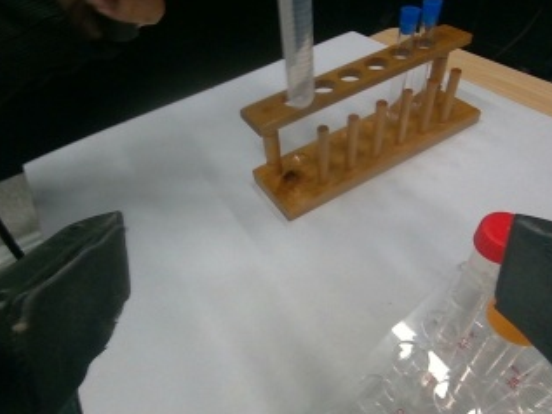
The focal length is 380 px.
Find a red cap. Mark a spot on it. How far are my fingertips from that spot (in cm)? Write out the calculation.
Where the fingertips would meet: pixel (302, 227), depth ≈ 11.2 cm
Red cap: pixel (495, 227), depth ≈ 15.7 cm
Ahead = object depth − fingertip depth = 15.7 − 11.2 = 4.5 cm
Right of the fingertips ≈ 8.4 cm
Down from the fingertips ≈ 0.3 cm
Distance = √(ahead² + right² + down²) = √(4.5² + 8.4² + 0.3²) = 9.5 cm
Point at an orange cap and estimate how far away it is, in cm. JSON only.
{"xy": [502, 331], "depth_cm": 13.4}
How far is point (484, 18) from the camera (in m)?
1.340
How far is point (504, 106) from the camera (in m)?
0.419
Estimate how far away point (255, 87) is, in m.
0.511
